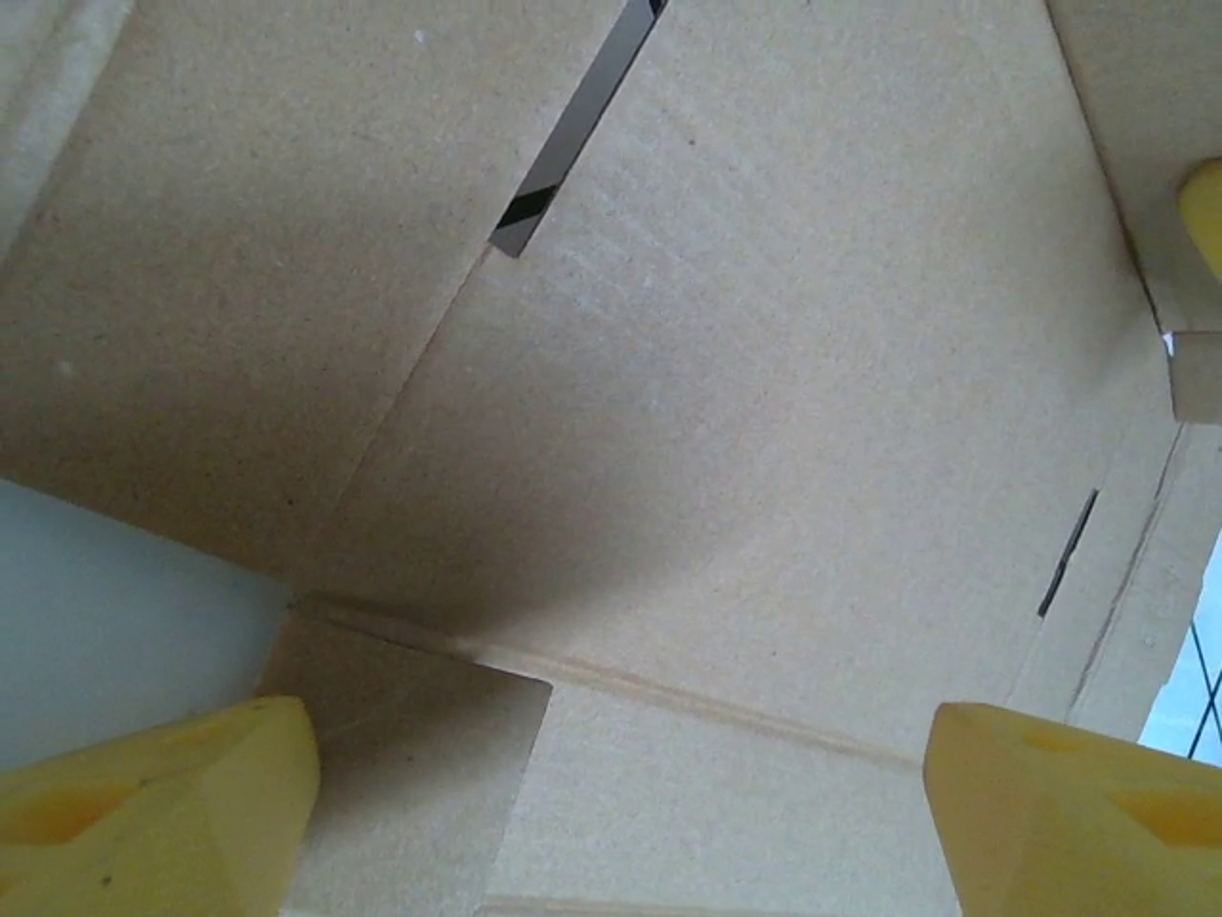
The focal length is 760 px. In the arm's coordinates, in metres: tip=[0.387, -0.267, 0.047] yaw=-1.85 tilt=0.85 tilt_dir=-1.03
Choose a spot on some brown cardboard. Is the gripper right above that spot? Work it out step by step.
Brown cardboard: pixel (287, 180)
Spot straight below the gripper: (499, 701)
Gap right in the image ~ -0.040 m
Gap up in the image ~ 0.067 m
Image right, in the arm's axes = (cos(yaw), sin(yaw)) = (cos(-1.85), sin(-1.85)) = (-0.276, -0.961)
Image up, in the arm's axes = (-sin(yaw), cos(yaw)) = (0.961, -0.276)
Move = gap right * image right + gap up * image up = -0.040 * (-0.276, -0.961) + 0.067 * (0.961, -0.276) = (0.075, 0.020) m
Target = tip + move = (0.387, -0.267) + (0.075, 0.020) = (0.462, -0.247) m
Distance to move = sqrt(0.075**2 + 0.020**2) = 0.078 m
Lined up (within 0.02 m)? 0.078 >= 0.02, so no
